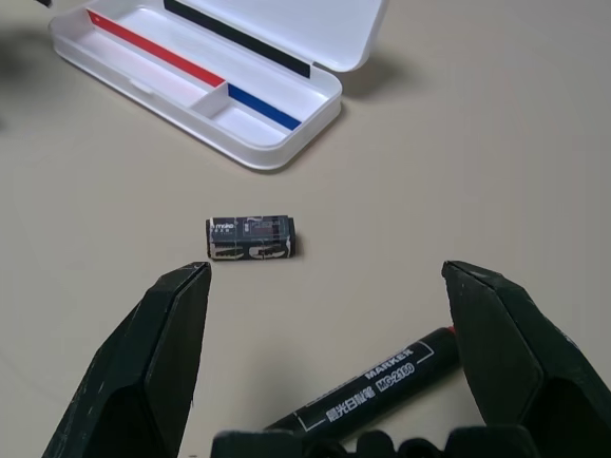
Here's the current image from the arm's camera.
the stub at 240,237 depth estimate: 20 cm
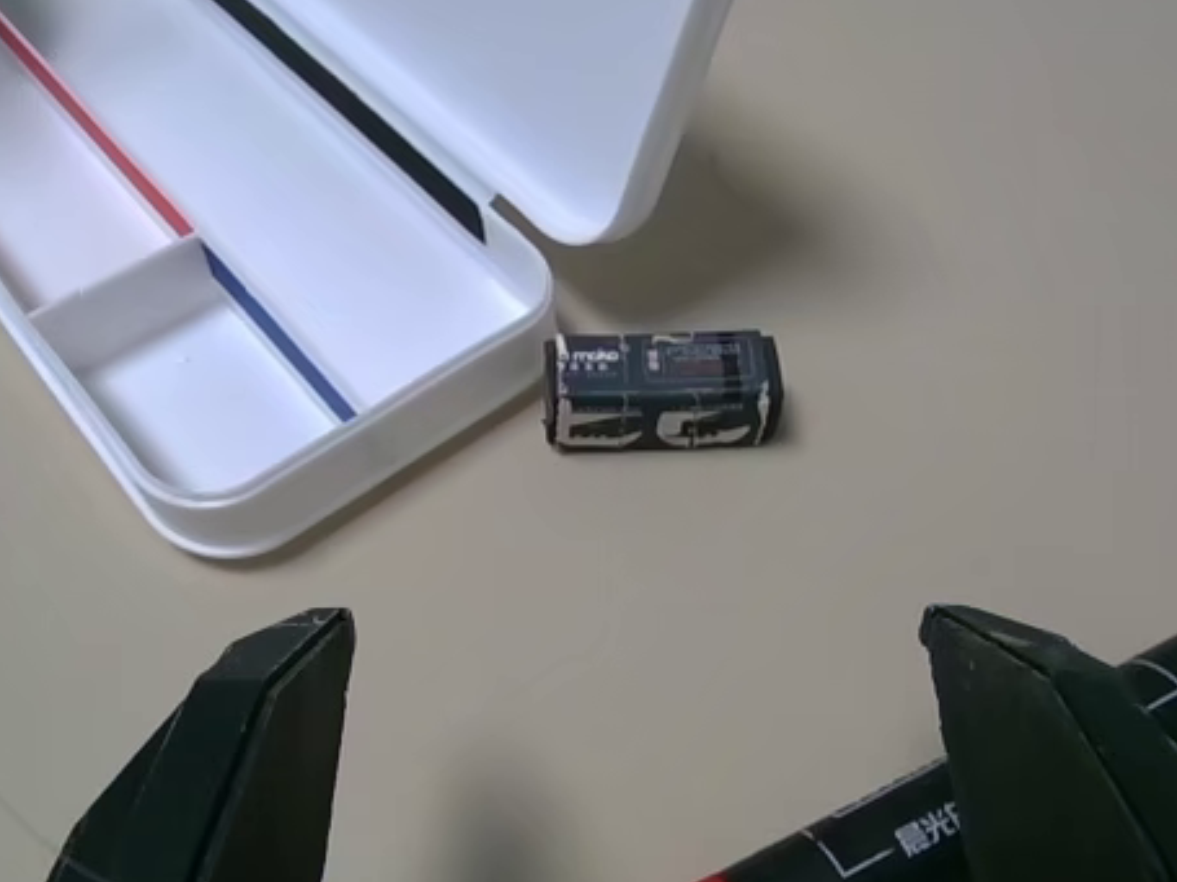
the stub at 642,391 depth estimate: 18 cm
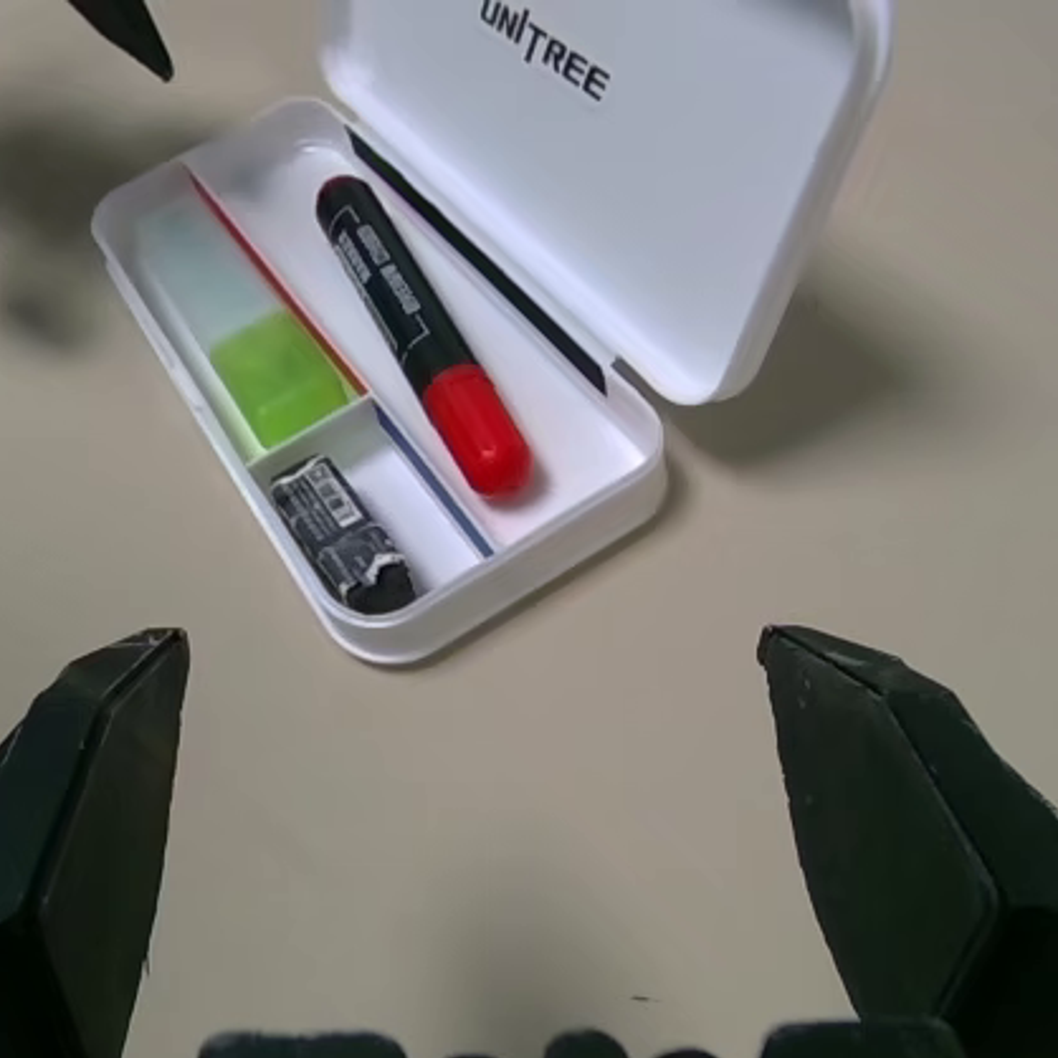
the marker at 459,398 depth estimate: 23 cm
